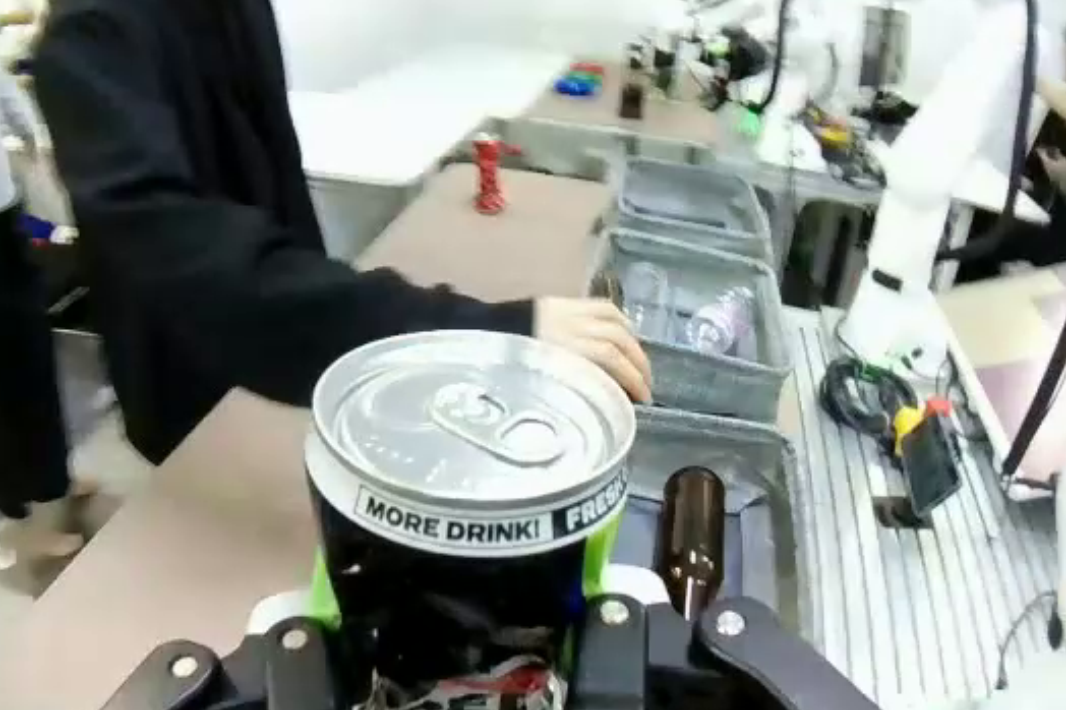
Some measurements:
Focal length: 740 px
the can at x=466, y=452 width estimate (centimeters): 5.0
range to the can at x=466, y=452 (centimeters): 11.4
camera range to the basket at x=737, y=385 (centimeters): 64.8
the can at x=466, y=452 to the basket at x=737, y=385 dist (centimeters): 60.6
